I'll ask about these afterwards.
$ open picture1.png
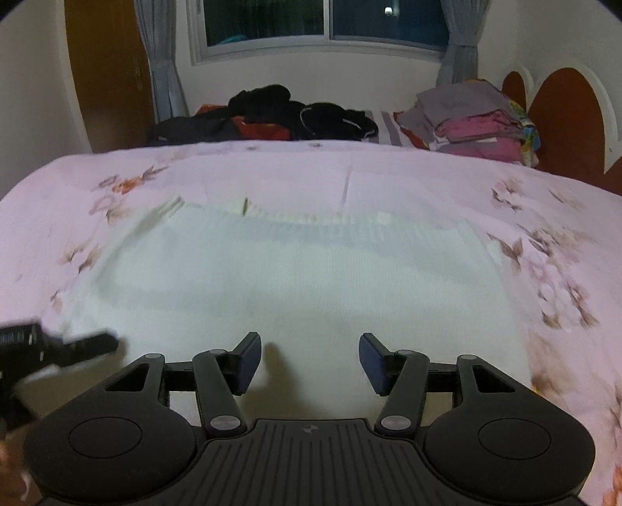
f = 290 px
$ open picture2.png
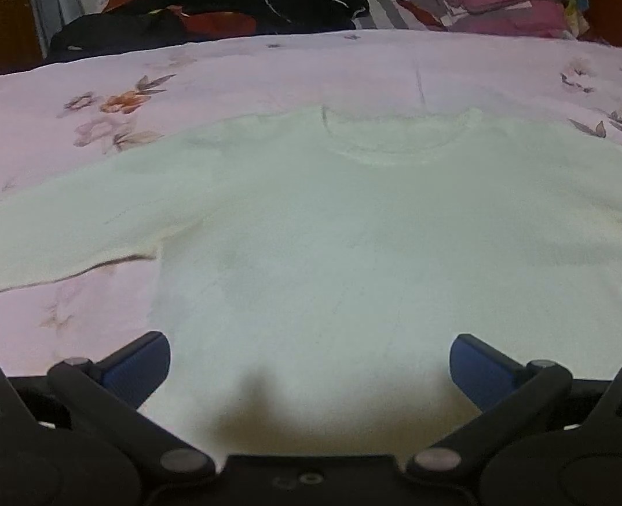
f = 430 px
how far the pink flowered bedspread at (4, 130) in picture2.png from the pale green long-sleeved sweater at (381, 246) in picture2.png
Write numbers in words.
forty-seven centimetres
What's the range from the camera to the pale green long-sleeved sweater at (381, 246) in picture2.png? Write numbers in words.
twenty-nine centimetres
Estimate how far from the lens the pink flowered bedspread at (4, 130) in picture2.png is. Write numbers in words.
forty-two centimetres
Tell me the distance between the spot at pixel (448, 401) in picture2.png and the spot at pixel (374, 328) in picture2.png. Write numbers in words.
six centimetres
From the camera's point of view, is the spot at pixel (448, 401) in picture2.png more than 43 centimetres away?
no
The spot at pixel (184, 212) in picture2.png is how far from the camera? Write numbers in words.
thirty-two centimetres
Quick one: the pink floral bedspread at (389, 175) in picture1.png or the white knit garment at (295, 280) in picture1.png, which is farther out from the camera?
the pink floral bedspread
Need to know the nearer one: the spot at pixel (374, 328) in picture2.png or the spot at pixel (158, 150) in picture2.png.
the spot at pixel (374, 328) in picture2.png
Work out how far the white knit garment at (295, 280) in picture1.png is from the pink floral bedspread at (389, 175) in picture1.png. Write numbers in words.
twenty-two centimetres
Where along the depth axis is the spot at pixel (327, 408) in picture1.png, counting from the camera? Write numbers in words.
sixteen centimetres
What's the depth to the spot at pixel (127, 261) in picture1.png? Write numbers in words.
twenty-five centimetres
